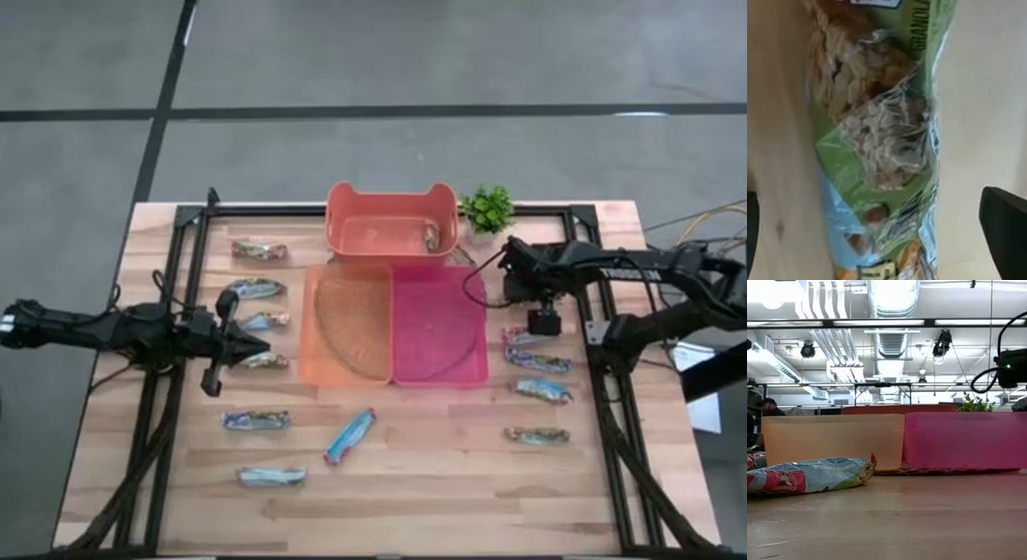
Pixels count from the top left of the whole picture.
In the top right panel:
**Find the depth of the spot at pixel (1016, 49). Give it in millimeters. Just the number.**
118

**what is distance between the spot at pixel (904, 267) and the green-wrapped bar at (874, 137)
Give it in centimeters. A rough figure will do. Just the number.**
4

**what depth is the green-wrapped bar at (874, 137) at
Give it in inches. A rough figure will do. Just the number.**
3

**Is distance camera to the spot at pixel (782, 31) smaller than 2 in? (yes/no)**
no

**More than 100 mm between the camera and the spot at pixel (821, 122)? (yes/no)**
no

